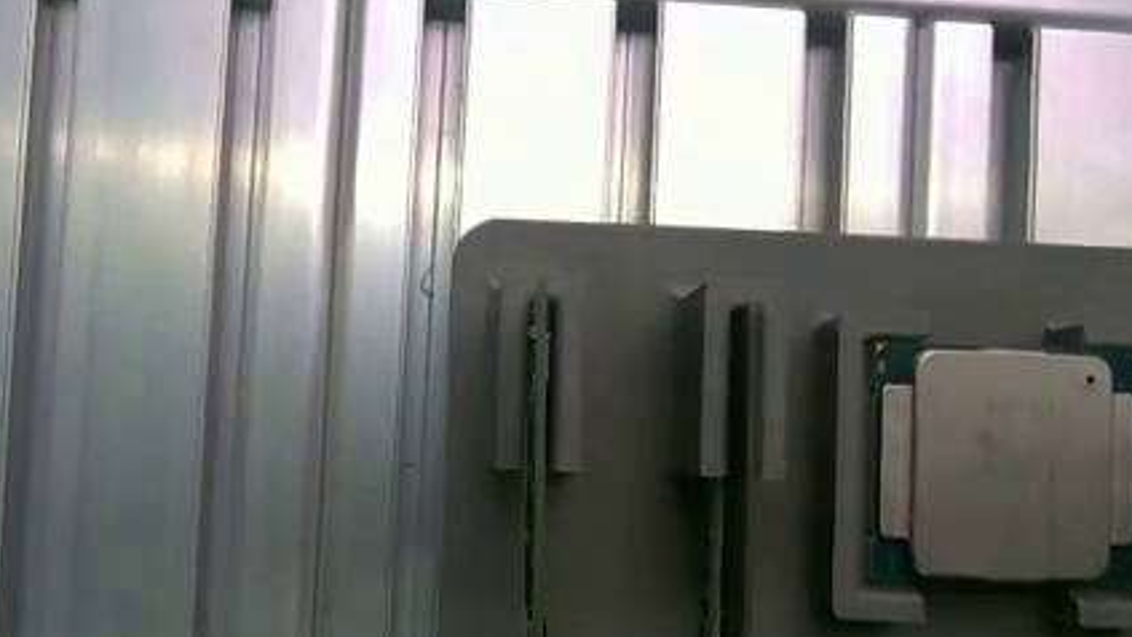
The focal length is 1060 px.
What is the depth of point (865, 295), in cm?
21.0
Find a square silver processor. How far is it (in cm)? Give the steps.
Pixel: (1010, 424)
Endpoints: (1015, 351), (1015, 582)
Span in pixels = 582 − 351 = 231 px
Actual span ≈ 4.3 cm
Depth = focal length × actual span / span in pixels = 1060 × 4.3 / 231 = 19.7 cm
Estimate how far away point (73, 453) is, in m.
0.21
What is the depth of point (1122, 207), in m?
0.22
